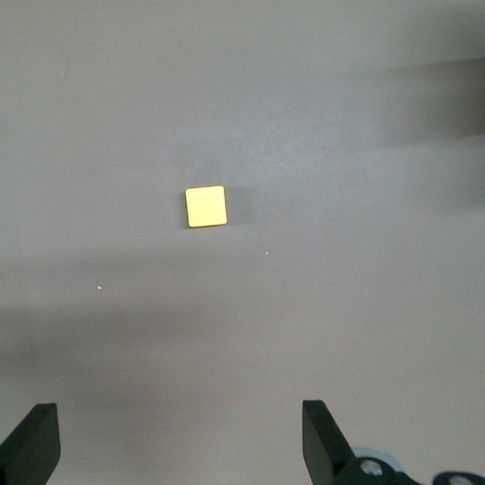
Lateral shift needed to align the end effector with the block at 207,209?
right: 13 mm
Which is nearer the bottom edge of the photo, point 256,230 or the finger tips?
the finger tips
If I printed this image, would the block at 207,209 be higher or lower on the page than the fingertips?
higher
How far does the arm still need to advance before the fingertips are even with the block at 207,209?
388 mm
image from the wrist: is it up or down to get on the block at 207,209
up
